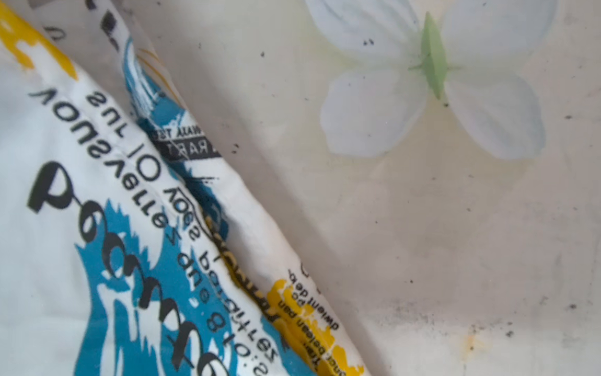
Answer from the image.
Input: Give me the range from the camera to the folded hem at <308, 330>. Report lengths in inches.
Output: Seen from the camera, the folded hem at <308, 330> lies at a depth of 4.8 in.
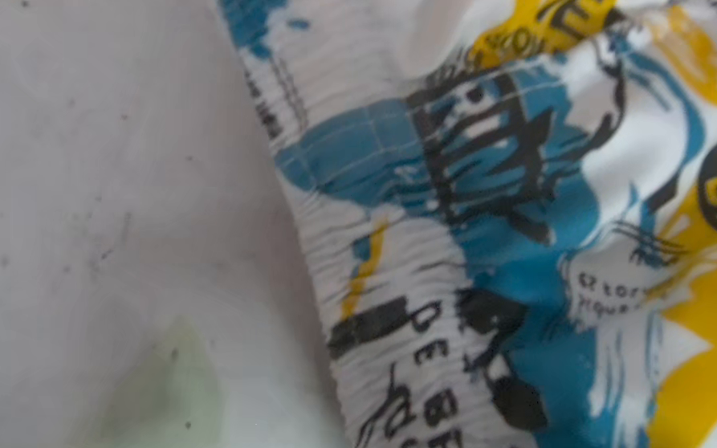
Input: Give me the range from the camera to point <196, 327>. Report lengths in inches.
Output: Seen from the camera, point <196, 327> lies at a depth of 4.5 in.
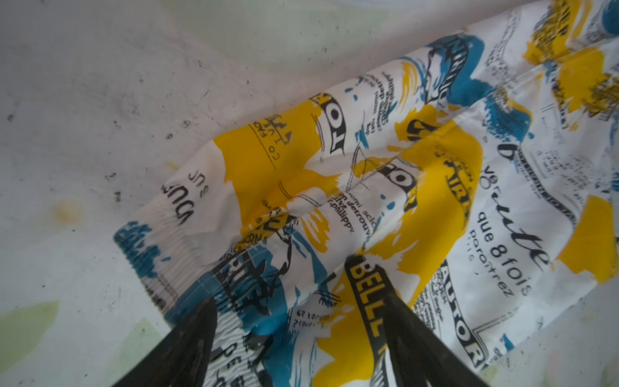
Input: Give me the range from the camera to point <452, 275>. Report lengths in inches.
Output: Seen from the camera, point <452, 275> lies at a depth of 6.2 in.
